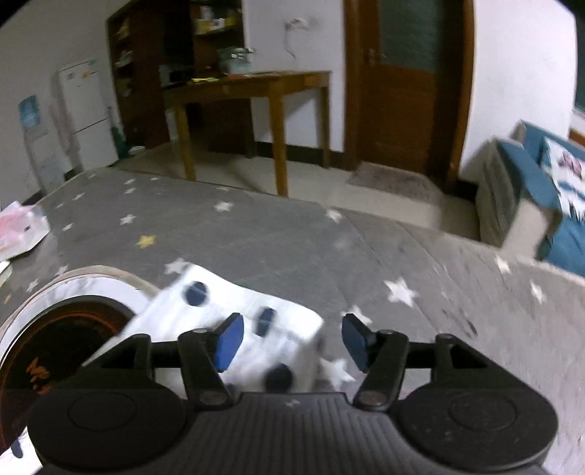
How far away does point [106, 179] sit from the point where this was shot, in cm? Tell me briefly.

46.7 centimeters.

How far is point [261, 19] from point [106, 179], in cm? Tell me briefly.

About 191.8 centimeters apart.

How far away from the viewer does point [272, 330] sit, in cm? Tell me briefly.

Its depth is about 16.2 centimeters.

